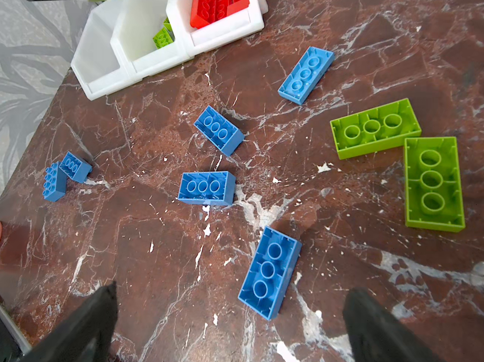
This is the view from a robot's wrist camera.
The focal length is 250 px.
### Hey, can you tell whether the gripper is left or right of the blue brick near (x=267, y=280) in this picture? Return JSON.
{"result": "left"}

### For the blue lego near (x=212, y=124), the stationary target, which direction must the lime green lego near (x=433, y=191) be moved horizontally in the image? Return JSON.
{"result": "left"}

### The blue lego near (x=212, y=124) is where the lime green lego near (x=433, y=191) needs to go. Does it have to move closer to the camera or farther from the camera? Return JSON.
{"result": "farther"}

### Which direction on screen, down or up, brings the blue brick near (x=267, y=280) to the blue lego near (x=212, y=124)? Return JSON.
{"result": "up"}

